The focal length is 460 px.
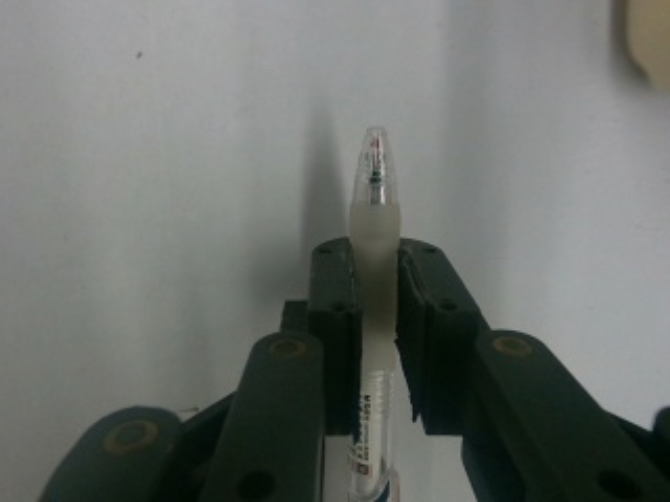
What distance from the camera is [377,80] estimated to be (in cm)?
11.3

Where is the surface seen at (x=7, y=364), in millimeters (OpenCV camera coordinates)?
(-76, 26, 104)

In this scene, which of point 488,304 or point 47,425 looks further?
point 488,304

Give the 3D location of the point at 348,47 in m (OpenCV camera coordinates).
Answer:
(0.003, -0.049, 0.109)

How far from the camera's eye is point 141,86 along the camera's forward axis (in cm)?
9.9

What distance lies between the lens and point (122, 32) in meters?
0.096

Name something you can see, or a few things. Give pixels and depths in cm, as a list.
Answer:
- pen (373, 275): 9.5 cm
- white table (103, 157): 10.0 cm

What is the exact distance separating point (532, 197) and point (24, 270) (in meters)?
0.133

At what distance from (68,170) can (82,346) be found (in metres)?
0.041

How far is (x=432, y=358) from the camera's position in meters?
0.078

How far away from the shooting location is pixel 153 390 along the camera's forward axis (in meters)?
0.115

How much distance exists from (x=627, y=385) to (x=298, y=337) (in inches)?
5.62

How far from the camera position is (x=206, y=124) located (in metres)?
0.104

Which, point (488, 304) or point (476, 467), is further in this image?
point (488, 304)

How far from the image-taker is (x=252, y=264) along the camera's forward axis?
114 mm

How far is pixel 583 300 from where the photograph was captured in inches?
5.75

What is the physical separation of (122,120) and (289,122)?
37 millimetres

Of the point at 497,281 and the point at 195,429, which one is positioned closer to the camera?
the point at 195,429
